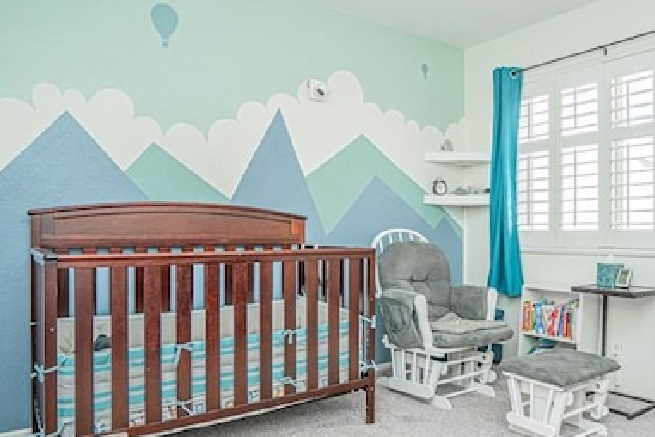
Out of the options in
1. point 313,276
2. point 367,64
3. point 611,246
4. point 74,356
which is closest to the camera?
point 74,356

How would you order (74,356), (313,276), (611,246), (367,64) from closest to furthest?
1. (74,356)
2. (313,276)
3. (611,246)
4. (367,64)

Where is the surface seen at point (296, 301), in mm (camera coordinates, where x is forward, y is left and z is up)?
(2593, 133, -391)

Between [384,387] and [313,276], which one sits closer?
[313,276]

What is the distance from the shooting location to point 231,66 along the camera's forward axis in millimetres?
3288

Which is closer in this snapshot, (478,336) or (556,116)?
(478,336)

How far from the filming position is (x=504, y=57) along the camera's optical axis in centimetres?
394

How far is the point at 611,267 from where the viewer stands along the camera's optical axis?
293 centimetres

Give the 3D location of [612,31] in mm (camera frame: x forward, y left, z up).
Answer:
(3205, -1732, 1133)

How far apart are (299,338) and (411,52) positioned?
7.85ft

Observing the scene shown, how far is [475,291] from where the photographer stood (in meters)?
3.37

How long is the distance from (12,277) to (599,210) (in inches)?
124

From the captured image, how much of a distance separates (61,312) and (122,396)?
2.06 ft

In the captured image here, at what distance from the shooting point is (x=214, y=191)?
3.21 m

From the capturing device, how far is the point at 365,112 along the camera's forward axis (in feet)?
12.4

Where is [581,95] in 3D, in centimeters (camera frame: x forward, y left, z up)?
(339, -163, 79)

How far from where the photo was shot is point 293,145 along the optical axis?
11.4 feet

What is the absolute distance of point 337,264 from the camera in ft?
8.73

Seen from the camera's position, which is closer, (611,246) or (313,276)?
(313,276)

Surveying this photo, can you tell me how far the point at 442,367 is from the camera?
3044 millimetres

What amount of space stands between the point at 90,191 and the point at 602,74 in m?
2.96

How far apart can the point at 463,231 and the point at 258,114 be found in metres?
1.84

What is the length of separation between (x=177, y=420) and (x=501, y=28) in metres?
3.22
